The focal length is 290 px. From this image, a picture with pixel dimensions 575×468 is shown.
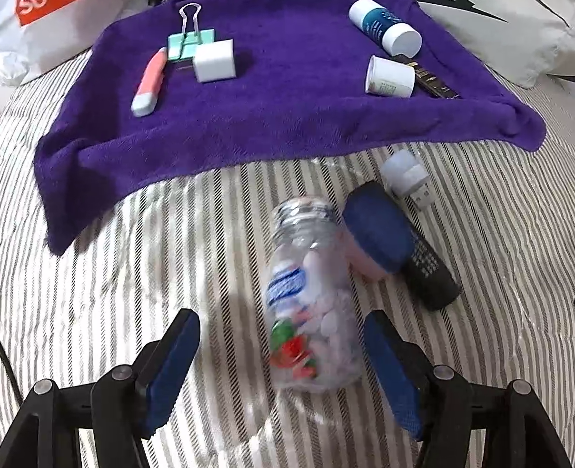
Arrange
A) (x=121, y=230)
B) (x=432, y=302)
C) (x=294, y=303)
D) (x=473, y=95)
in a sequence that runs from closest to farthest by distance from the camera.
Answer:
(x=294, y=303) → (x=432, y=302) → (x=121, y=230) → (x=473, y=95)

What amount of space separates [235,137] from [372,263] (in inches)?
3.69

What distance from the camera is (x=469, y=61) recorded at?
190 millimetres

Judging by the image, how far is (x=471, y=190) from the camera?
171 mm

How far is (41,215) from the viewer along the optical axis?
0.158m

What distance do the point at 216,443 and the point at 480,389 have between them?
0.374 feet

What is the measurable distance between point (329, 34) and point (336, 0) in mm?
60

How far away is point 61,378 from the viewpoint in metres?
0.115

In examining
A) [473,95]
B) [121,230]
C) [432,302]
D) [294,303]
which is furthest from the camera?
[473,95]

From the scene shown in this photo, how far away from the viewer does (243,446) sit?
109mm

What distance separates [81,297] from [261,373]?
11.2 cm

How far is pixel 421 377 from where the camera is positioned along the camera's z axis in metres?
0.071

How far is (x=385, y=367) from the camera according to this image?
86mm

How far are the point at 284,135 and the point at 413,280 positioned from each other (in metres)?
0.102

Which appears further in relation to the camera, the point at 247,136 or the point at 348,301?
the point at 247,136

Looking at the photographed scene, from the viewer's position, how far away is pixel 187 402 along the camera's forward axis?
11.7 centimetres

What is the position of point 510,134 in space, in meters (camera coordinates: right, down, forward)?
(0.185, -0.083, 0.179)

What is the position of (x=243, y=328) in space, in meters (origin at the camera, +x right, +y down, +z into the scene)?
(-0.021, 0.045, 0.134)

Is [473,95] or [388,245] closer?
[388,245]

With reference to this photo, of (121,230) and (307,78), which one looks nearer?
(121,230)

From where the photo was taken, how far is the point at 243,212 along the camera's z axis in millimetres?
160

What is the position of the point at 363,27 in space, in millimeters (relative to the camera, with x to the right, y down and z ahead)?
(75, -201, 226)

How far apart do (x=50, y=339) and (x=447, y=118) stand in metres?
0.285
